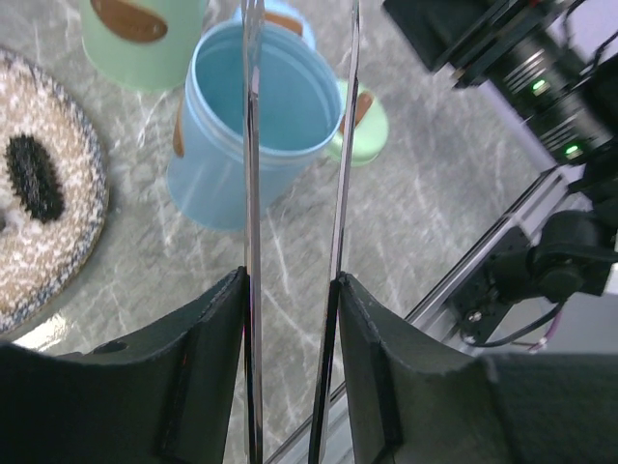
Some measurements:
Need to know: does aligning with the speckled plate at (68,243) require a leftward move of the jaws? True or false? true
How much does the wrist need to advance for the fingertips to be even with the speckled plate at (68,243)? 10.0 centimeters
